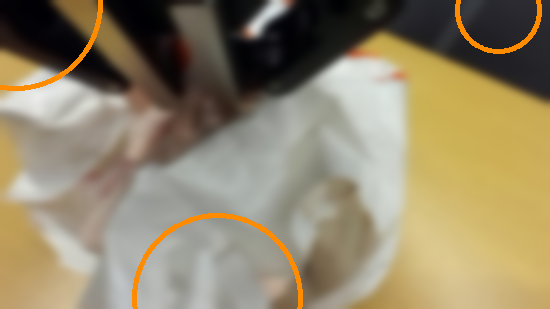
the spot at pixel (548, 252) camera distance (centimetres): 42
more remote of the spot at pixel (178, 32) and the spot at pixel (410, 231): spot at pixel (410, 231)
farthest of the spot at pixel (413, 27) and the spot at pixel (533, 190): spot at pixel (413, 27)
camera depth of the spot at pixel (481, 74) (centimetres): 60
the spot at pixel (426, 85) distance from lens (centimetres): 56
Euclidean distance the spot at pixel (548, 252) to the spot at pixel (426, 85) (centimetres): 30
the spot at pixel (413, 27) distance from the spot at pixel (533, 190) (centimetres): 36
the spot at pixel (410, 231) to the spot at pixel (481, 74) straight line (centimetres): 39
